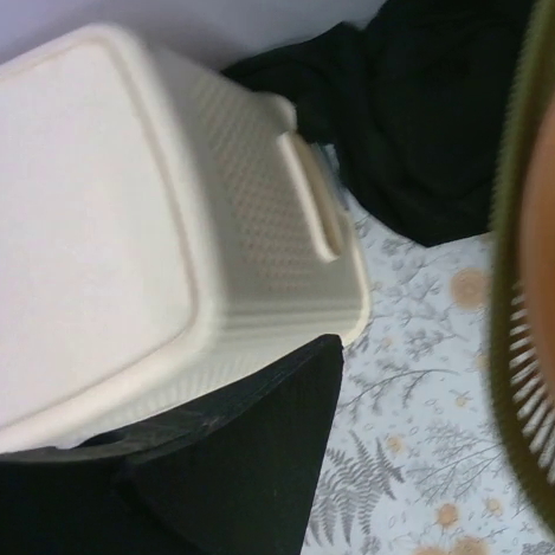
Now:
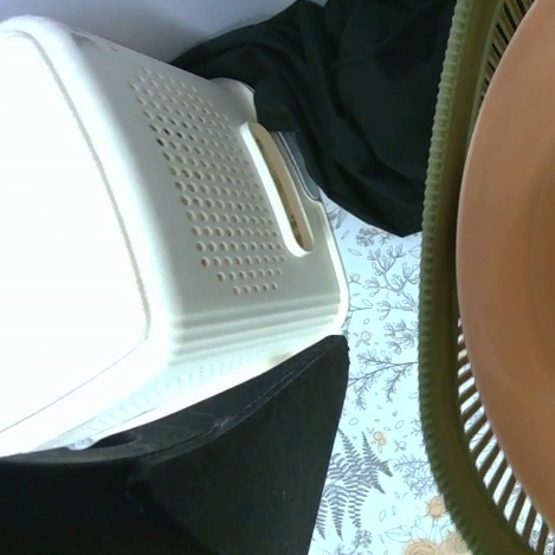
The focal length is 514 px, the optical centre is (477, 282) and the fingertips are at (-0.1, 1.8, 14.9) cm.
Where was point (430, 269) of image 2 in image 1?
[492, 263]
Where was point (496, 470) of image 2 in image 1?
[552, 451]
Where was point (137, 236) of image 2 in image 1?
[192, 227]
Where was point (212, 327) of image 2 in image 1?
[250, 319]
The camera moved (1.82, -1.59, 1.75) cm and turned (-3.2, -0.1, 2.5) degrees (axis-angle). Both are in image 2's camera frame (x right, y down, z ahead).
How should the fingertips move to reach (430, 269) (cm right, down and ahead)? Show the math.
Same point in image 1: (492, 263)
Lens distortion: small
Corrected for the turn = (492, 263) rotated by (3.2, 0.1, -2.5) degrees = (491, 234)
Disparity in x = 491 - 430 = 61 px
Pixels from centre = 491 - 477 = 14 px
Depth = (focal length · move right - pixels from centre · move ahead) / disparity = (514 · 1.82 - 14 · 1.75) / 61 = (935.48 - 24.5) / 61 = 910.98 / 61 = 14.9 cm
Right of the camera = (x - centre x) · depth / focal length = (430 - 477) · 14.9 / 514 = -1.4 cm
Down from the camera = (y - centre y) · depth / focal length = (269 - 282) · 14.9 / 514 = -0.4 cm
From the fingertips = (right, down, depth) - fingertips = (-1.4, -0.4, 14.9) - (-0.1, 1.8, 14.9) = (-1.3, -2.2, 0.0) cm
Between the fingers? no
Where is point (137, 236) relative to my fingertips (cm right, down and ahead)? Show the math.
Same point in image 1: (192, 227)
Lens distortion: small
Corrected for the turn = (192, 227) rotated by (3.2, 0.1, -2.5) degrees = (188, 210)
Disparity in x = 188 - 137 = 51 px
Pixels from centre = 188 - 477 = -289 px
Depth = (focal length · move right - pixels from centre · move ahead) / disparity = (514 · 1.82 - (-289) · 1.75) / 51 = (935.48 - (-505.75)) / 51 = 1441.23 / 51 = 28.3 cm
Right of the camera ≈ -19.0 cm
Down from the camera ≈ -2.6 cm
From the fingertips = (right, down, depth) - fingertips = (-19.0, -2.6, 28.3) - (-0.1, 1.8, 14.9) = (-18.9, -4.4, 13.4) cm
Between the fingers? no
